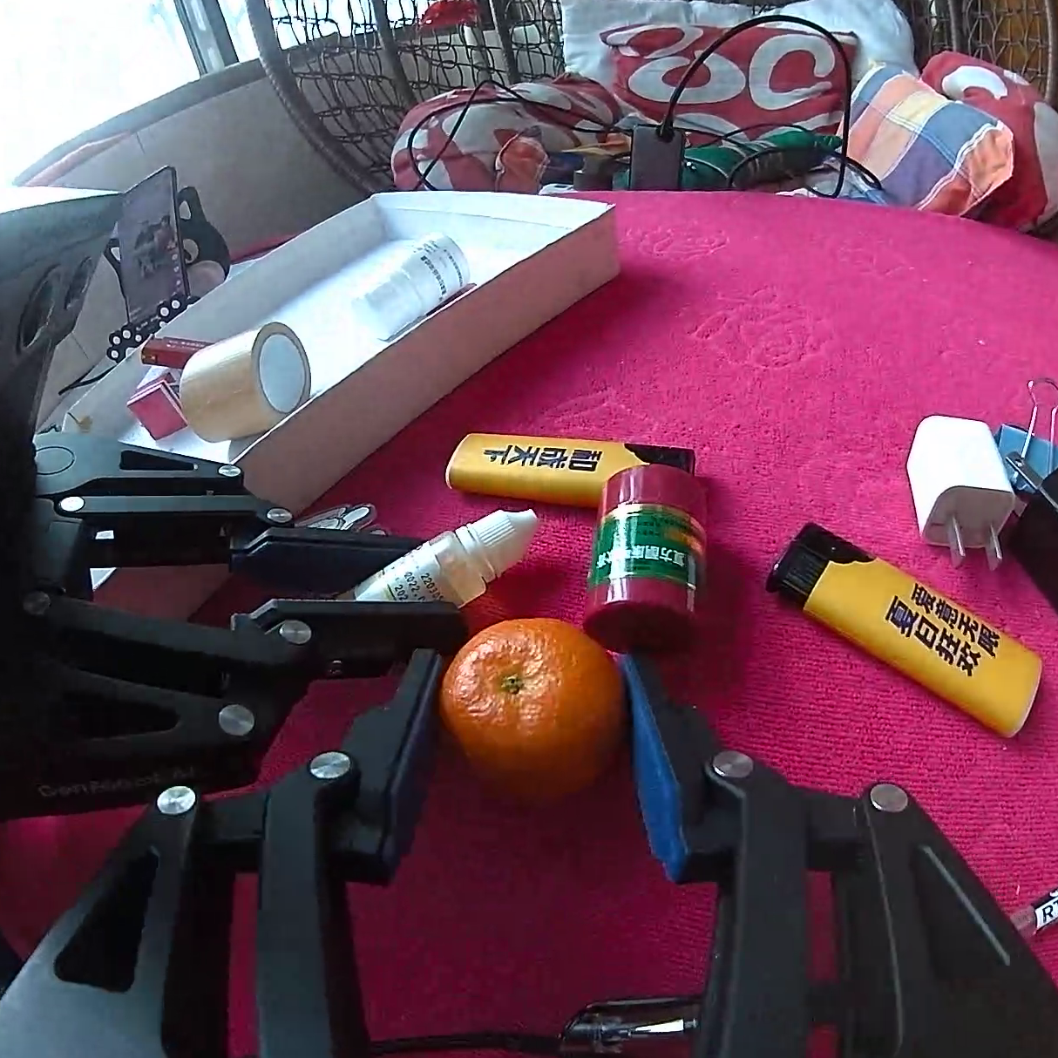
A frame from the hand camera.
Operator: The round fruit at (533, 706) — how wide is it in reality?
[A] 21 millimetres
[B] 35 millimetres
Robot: [B]
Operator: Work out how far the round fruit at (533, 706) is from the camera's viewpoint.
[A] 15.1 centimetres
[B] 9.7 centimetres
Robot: [B]
